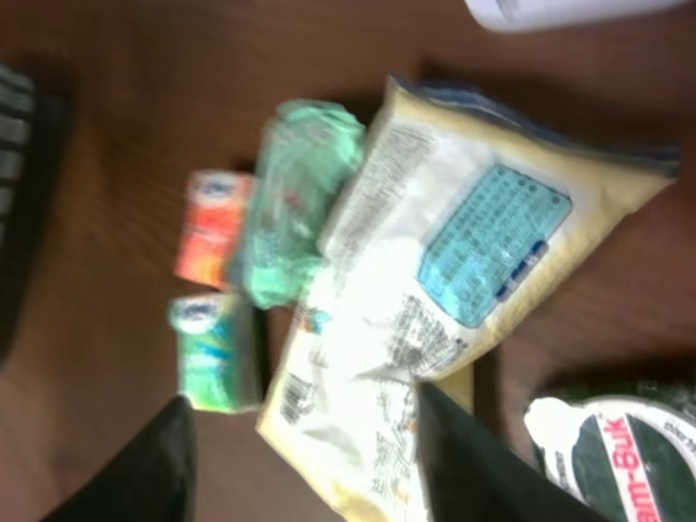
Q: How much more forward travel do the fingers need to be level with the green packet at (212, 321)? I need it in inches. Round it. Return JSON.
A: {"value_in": 6}
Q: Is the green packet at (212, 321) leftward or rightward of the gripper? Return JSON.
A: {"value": "left"}
